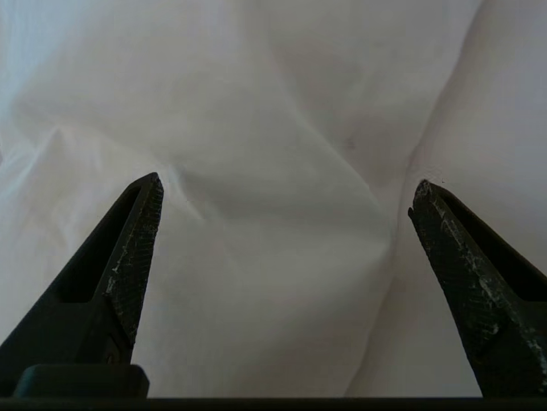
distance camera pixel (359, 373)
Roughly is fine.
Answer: 15 cm
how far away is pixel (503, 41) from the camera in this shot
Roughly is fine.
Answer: 15 cm
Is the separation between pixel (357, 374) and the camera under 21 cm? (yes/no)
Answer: yes
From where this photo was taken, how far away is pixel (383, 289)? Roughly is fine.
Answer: 14 cm
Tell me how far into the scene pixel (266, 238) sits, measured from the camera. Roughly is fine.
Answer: 16 cm
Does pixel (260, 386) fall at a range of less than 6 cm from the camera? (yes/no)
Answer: no
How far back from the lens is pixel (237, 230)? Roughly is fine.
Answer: 16 cm
